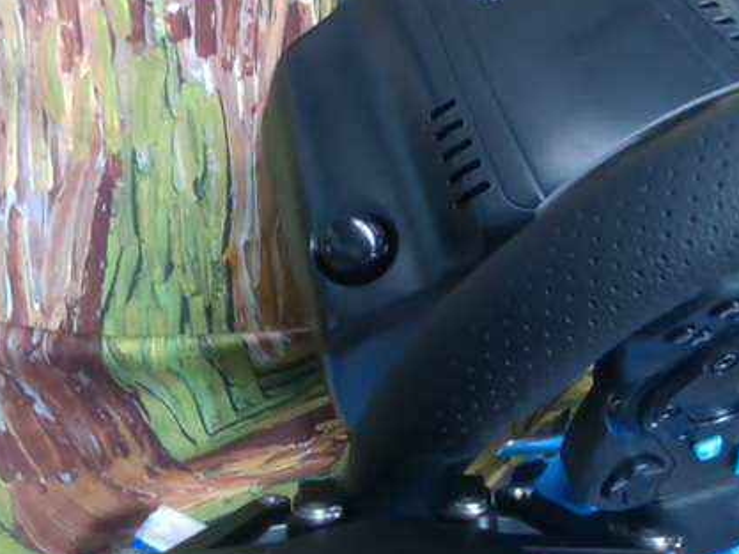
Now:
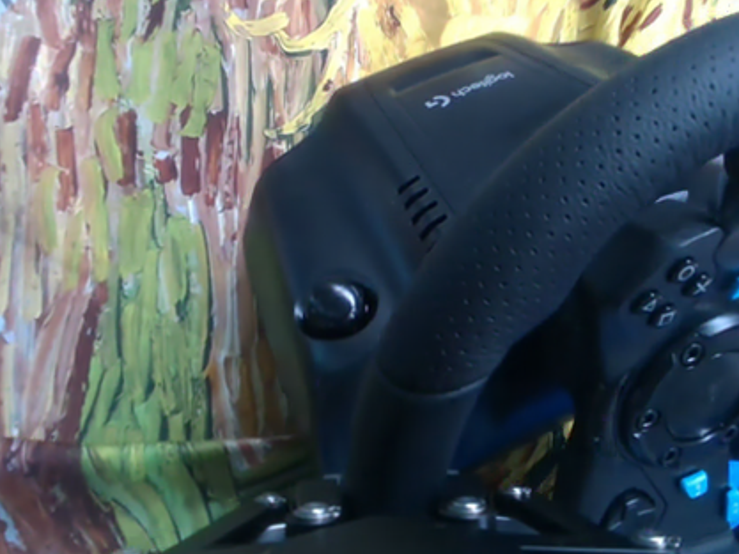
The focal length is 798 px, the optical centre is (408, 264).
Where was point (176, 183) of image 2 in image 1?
[189, 42]
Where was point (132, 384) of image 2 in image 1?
[151, 264]
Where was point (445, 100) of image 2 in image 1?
out of view
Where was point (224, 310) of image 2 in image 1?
[243, 191]
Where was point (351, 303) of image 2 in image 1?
[370, 242]
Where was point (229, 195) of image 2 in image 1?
[248, 59]
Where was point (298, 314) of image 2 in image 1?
[313, 246]
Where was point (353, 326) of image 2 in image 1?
[371, 270]
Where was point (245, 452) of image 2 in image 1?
[264, 345]
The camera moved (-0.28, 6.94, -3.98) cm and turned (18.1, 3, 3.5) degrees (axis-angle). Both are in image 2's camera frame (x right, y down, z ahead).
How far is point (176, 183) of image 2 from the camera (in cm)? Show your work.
In image 1: (189, 42)
Lens distortion: small
Without the rotation = (189, 42) rotated by (-18.1, -3, -3.5) degrees = (146, 313)
Parallax in y = 313 - 183 = 130 px
Pixels from centre = 313 - 264 = 49 px
Depth = (focal length × move down - pixels from centre × move ahead) / parallax = (798 × 6.94 - 49 × (-3.98)) / 130 = (5538.12 - (-195.02)) / 130 = 5733.14 / 130 = 44.1 cm
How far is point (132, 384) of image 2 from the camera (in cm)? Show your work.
In image 1: (151, 264)
Lens distortion: small
Without the rotation = (151, 264) rotated by (-18.1, -3, -3.5) degrees = (96, 546)
Parallax in y = 546 - 384 = 162 px
Pixels from centre = 546 - 264 = 282 px
Depth = (focal length × move down - pixels from centre × move ahead) / parallax = (798 × 6.94 - 282 × (-3.98)) / 162 = (5538.12 - (-1122.36)) / 162 = 6660.48 / 162 = 41.1 cm
